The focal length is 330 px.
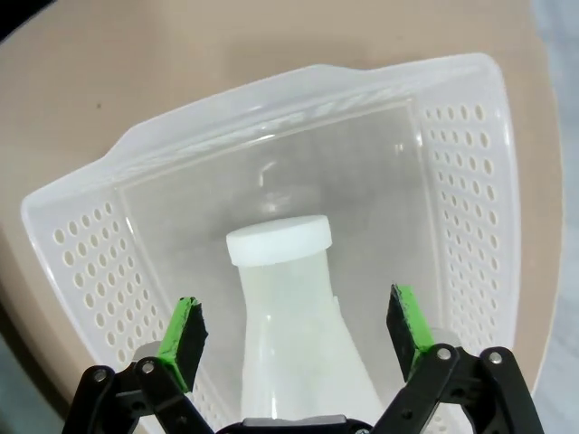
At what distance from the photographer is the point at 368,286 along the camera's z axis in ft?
0.68

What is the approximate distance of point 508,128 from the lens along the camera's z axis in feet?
0.34

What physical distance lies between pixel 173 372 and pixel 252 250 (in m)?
0.07

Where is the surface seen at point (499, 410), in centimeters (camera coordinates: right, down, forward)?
(5.5, 4.9, 6.3)

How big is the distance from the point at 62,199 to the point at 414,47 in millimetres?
207

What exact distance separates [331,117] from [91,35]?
0.525 ft

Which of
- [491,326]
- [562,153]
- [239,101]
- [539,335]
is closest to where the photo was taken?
[239,101]

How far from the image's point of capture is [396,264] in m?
0.20

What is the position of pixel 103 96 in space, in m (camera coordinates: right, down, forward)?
(-0.114, -0.079, 0.166)

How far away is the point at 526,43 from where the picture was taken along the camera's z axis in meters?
0.16

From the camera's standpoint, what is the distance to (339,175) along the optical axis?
0.18 m

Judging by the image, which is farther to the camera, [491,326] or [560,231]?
[560,231]

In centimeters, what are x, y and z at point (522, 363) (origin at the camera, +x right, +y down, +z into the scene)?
(22.6, 13.4, 24.2)

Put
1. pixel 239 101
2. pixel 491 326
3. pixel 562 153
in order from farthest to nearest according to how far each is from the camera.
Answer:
pixel 562 153
pixel 491 326
pixel 239 101

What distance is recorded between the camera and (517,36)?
0.517 feet

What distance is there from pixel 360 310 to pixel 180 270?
0.399 feet

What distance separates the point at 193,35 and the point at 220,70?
0.092 feet

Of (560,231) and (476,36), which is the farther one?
(560,231)

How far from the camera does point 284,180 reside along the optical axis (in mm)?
186

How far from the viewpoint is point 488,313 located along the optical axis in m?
0.15

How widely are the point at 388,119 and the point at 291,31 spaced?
7.5cm

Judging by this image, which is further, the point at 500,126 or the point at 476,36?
the point at 476,36

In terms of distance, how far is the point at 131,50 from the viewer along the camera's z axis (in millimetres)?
159
